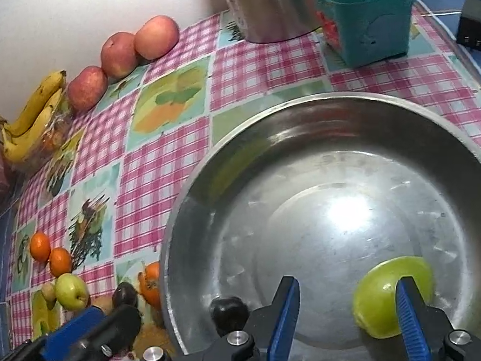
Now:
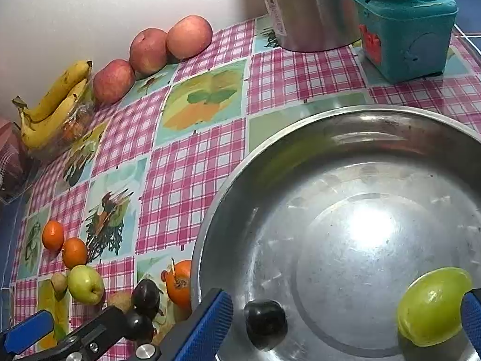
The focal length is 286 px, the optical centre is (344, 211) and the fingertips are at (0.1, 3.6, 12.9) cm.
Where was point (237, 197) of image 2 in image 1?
[198, 197]
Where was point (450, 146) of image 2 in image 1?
[408, 130]
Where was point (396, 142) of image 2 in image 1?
[353, 129]
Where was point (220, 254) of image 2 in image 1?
[185, 254]
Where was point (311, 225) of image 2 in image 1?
[271, 220]
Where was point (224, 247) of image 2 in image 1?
[188, 247]
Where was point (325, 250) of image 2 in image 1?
[285, 244]
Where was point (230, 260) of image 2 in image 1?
[196, 259]
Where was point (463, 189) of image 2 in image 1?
[424, 174]
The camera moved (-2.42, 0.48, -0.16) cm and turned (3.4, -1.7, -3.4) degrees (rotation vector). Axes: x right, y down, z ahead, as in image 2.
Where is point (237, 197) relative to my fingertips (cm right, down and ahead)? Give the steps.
In image 1: (198, 197)
Lens distortion: too large to triangulate
Depth: about 19.5 cm
Right of the camera: about -7.7 cm
Down from the camera: about -1.0 cm
From the fingertips = (right, down, depth) - fingertips = (-7.7, -1.0, 19.5) - (0.1, 3.6, 12.9) = (-7.8, -4.6, 6.6) cm
Between the fingers? no
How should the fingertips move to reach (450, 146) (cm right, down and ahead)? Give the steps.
In image 1: (408, 130)
Lens distortion: too large to triangulate
Depth: about 19.7 cm
Right of the camera: about 7.8 cm
Down from the camera: about -4.8 cm
From the fingertips = (right, down, depth) - fingertips = (7.8, -4.8, 19.7) - (0.1, 3.6, 12.9) = (7.7, -8.4, 6.8) cm
Between the fingers? no
